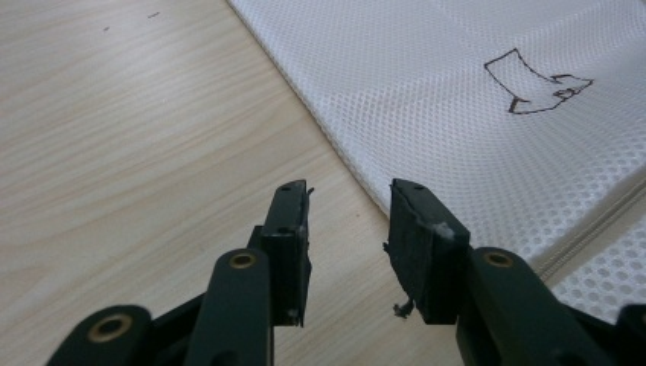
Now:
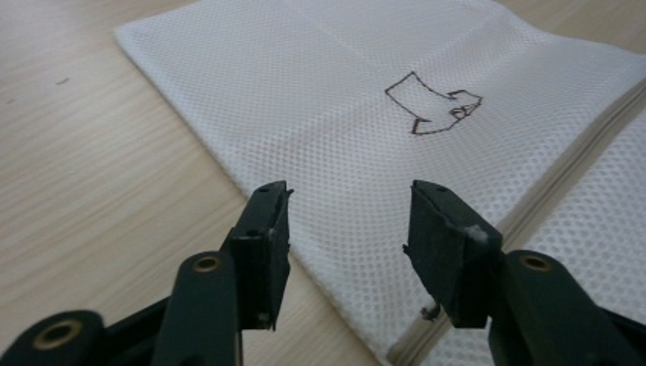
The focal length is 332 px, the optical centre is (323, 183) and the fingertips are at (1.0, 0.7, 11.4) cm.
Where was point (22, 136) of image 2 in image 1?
[117, 63]
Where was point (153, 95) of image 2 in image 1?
[244, 34]
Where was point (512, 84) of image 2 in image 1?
[625, 72]
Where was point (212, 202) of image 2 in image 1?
[298, 146]
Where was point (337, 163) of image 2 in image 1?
[429, 131]
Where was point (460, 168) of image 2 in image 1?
[557, 149]
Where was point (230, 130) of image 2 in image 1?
[325, 81]
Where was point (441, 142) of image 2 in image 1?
[539, 122]
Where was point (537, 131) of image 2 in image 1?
[644, 120]
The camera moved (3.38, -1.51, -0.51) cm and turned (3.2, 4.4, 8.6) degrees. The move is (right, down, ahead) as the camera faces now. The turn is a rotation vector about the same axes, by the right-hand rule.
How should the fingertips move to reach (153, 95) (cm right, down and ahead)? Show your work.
In image 1: (244, 34)
Lens distortion: small
Without the rotation = (244, 34) rotated by (-3.2, -4.4, -8.6) degrees = (198, 68)
Disparity in x = 198 − 153 = 45 px
Pixels from centre = 198 − 323 = -125 px
Depth = (focal length × move right − pixels from centre × move ahead) ÷ disparity = (332 × 3.38 − (-125) × (-0.51)) ÷ 45 = (1122.16 − 63.75) ÷ 45 = 1058.41 ÷ 45 = 23.5 cm
Right of the camera = (x − centre x) × depth ÷ focal length = (153 − 323) × 23.5 ÷ 332 = -12.0 cm
Down from the camera = (y − centre y) × depth ÷ focal length = (95 − 183) × 23.5 ÷ 332 = -6.2 cm
From the fingertips = (right, down, depth) − fingertips = (-12.0, -6.2, 23.5) − (1.0, 0.7, 11.4) = (-13.0, -6.9, 12.1) cm
Is that point where the fingertips would close? no
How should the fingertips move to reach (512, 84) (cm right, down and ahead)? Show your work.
In image 1: (625, 72)
Lens distortion: small
Without the rotation = (625, 72) rotated by (-3.2, -4.4, -8.6) degrees = (560, 60)
Disparity in x = 560 − 512 = 48 px
Pixels from centre = 560 − 323 = 237 px
Depth = (focal length × move right − pixels from centre × move ahead) ÷ disparity = (332 × 3.38 − 237 × (-0.51)) ÷ 48 = (1122.16 − (-120.87)) ÷ 48 = 1243.03 ÷ 48 = 25.9 cm
Right of the camera ≈ 15.0 cm
Down from the camera ≈ -7.7 cm
From the fingertips = (right, down, depth) − fingertips = (15.0, -7.7, 25.9) − (1.0, 0.7, 11.4) = (14.0, -8.4, 14.5) cm
Is that point where the fingertips would close? no
